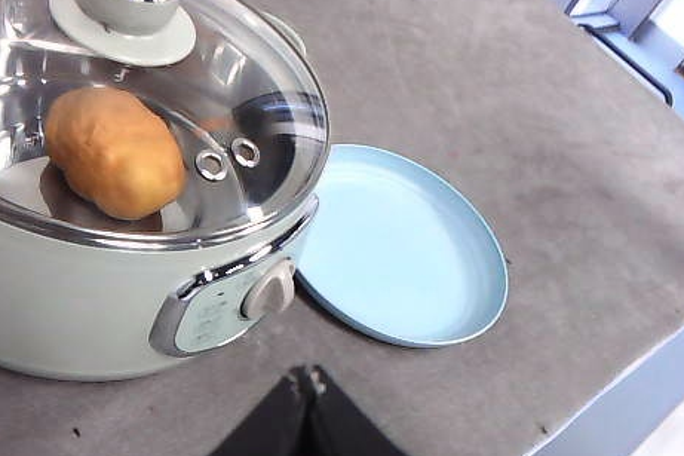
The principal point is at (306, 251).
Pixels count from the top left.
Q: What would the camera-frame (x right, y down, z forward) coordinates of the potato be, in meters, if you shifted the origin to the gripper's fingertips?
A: (-0.103, -0.081, 0.230)
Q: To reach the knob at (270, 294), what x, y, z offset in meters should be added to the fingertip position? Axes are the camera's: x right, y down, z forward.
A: (-0.019, -0.004, 0.223)
